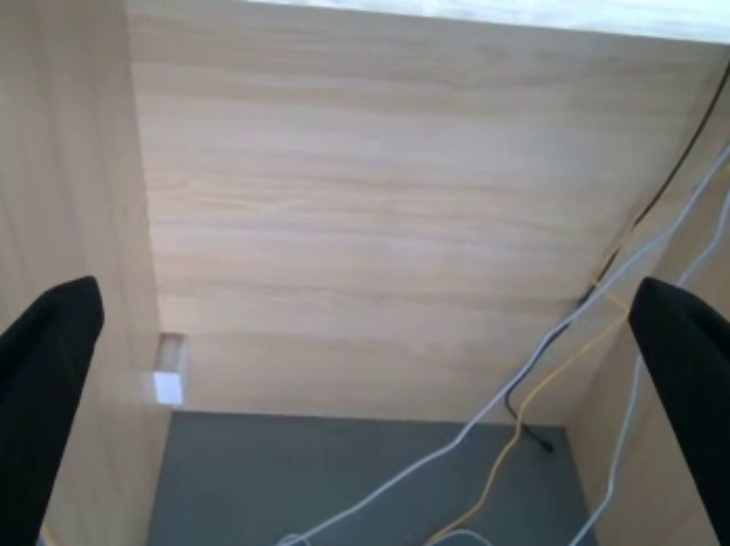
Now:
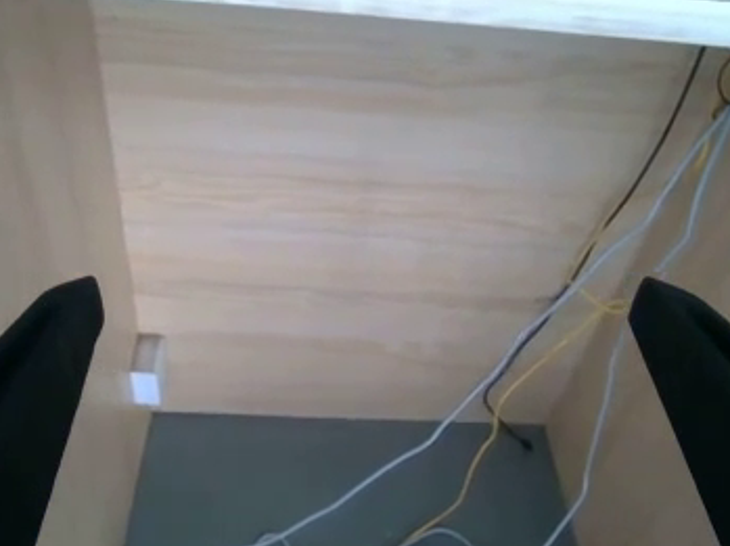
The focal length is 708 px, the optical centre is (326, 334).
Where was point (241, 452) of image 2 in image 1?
[262, 453]
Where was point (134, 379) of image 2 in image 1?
[157, 379]
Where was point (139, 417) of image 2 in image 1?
[160, 416]
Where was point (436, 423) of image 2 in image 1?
[460, 425]
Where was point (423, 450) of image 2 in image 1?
[447, 452]
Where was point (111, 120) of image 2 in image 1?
[141, 120]
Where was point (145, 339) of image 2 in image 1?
[168, 339]
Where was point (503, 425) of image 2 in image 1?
[524, 427]
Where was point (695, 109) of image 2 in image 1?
[728, 111]
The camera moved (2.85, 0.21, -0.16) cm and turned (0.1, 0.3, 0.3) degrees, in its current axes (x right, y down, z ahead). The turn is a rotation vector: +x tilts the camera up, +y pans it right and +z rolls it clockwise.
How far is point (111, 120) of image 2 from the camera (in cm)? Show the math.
Same point in image 1: (141, 120)
Lens distortion: small
Corrected for the turn = (141, 120) rotated by (-0.1, -0.3, -0.3) degrees = (136, 122)
Shift in x = 136 - 111 = 25 px
Pixels from centre = 136 - 326 = -190 px
Depth = (focal length * move right - pixels from centre * move ahead) / shift = (708 * 2.85 - (-190) * (-0.16)) / 25 = (2017.8 - 30.4) / 25 = 1987.4 / 25 = 79.5 cm
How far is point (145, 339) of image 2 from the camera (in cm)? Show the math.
Same point in image 1: (168, 339)
Lens distortion: small
Corrected for the turn = (168, 339) rotated by (-0.1, -0.3, -0.3) degrees = (164, 341)
Shift in x = 164 - 145 = 19 px
Pixels from centre = 164 - 326 = -162 px
Depth = (focal length * move right - pixels from centre * move ahead) / shift = (708 * 2.85 - (-162) * (-0.16)) / 19 = (2017.8 - 25.92) / 19 = 1991.88 / 19 = 104.8 cm
